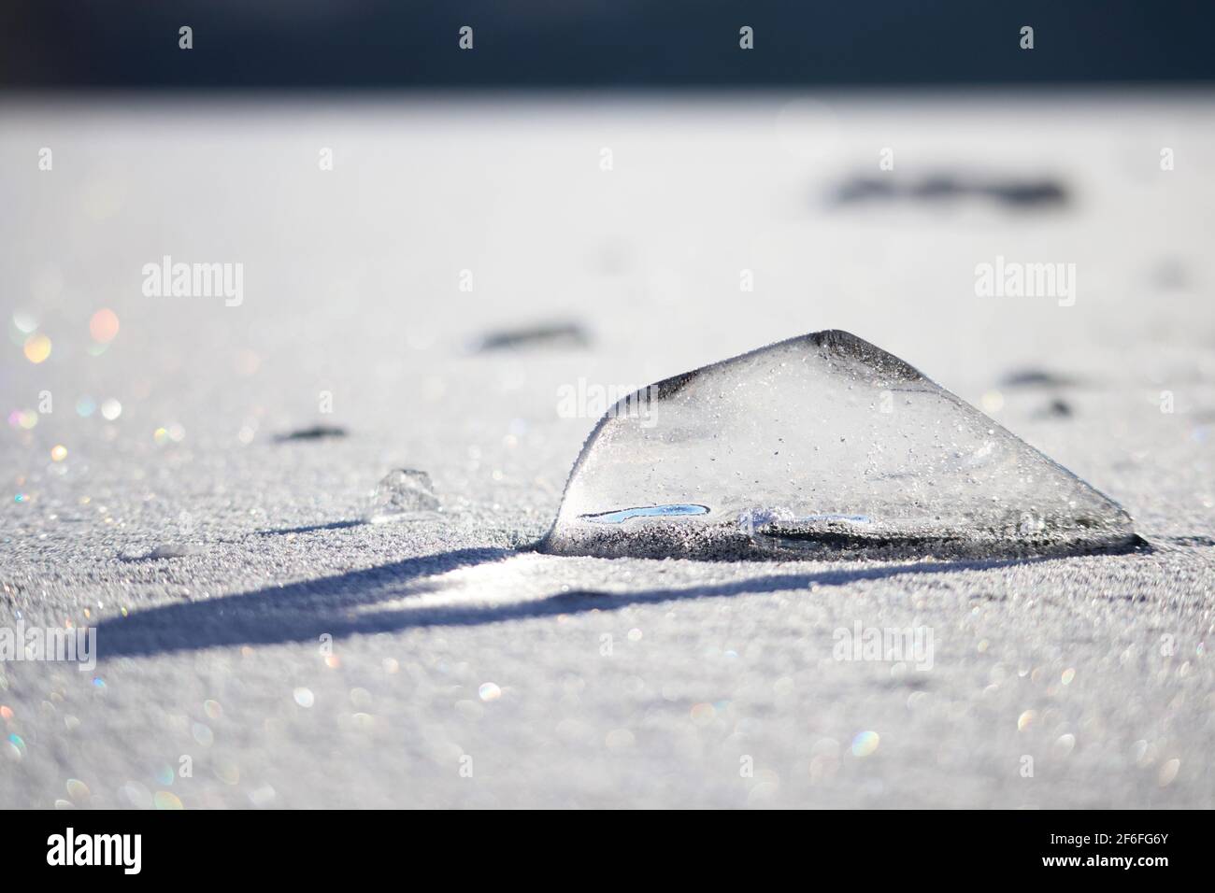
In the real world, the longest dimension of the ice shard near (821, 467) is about twelve centimetres.
